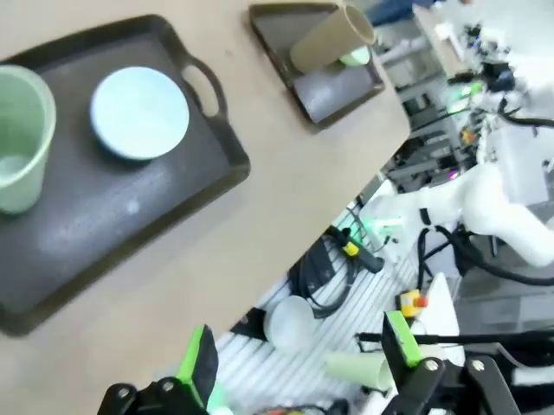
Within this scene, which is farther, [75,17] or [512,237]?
[512,237]

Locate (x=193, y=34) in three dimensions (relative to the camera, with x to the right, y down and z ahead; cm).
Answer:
(-13.5, -29.0, 44.2)

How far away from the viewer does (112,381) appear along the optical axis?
292 millimetres

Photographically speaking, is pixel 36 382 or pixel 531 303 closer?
pixel 36 382

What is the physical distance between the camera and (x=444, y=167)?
210.3 centimetres

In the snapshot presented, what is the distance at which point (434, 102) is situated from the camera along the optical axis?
1.89m

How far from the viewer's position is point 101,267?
0.30 m

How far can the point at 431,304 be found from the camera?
1015 mm

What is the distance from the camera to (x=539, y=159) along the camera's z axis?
1644 millimetres

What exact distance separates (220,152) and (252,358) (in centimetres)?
40.5

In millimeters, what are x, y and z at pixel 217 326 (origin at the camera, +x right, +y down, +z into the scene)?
(-79, 152, 397)

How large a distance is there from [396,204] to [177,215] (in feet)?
2.33

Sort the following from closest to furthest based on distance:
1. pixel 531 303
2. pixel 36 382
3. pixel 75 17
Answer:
pixel 36 382
pixel 75 17
pixel 531 303

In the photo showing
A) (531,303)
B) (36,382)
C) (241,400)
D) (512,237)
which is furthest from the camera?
(531,303)

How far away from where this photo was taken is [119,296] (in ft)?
1.05

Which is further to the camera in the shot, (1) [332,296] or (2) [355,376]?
(1) [332,296]

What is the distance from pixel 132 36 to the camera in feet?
1.21

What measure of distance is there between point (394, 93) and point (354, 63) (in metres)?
0.28

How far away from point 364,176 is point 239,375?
1.623ft

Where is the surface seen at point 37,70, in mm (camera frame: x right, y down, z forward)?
(-294, -175, 277)

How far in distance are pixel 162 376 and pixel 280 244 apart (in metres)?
0.26

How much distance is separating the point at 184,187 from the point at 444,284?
3.667 ft

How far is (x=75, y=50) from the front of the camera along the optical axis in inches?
12.22
